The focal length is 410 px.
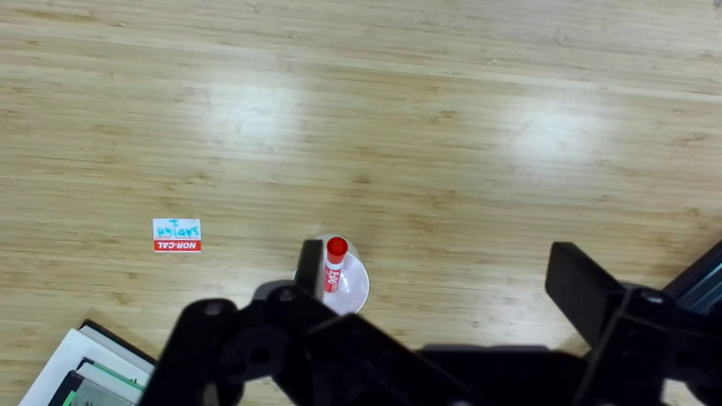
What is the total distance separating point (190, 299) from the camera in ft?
1.548

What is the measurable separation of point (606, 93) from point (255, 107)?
15.15 inches

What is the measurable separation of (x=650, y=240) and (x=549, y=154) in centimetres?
17.2

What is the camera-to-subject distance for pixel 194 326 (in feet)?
0.328

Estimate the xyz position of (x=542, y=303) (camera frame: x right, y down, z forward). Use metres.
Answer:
(0.223, 0.122, 0.508)

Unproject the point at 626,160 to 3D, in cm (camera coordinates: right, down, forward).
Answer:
(30.8, -5.1, 48.1)

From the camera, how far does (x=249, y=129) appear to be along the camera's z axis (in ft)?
1.468

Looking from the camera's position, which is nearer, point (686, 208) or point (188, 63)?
point (188, 63)

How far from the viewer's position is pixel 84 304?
1.518ft

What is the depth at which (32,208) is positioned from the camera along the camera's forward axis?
1.455ft

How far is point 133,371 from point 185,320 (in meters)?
0.423

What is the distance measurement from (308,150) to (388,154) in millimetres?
89

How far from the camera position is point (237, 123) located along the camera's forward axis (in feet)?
1.461

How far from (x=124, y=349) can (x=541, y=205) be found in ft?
1.635

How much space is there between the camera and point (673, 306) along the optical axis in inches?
4.43

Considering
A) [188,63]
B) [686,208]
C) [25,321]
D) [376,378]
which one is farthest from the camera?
[686,208]

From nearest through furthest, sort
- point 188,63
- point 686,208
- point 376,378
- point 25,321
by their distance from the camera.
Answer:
point 376,378 → point 188,63 → point 25,321 → point 686,208

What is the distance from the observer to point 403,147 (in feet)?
1.516

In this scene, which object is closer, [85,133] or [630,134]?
[85,133]

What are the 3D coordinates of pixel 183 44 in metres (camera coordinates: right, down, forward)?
(-0.183, -0.166, 0.427)

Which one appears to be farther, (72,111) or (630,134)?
(630,134)

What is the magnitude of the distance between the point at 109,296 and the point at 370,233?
0.988 ft

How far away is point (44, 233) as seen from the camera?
449 mm
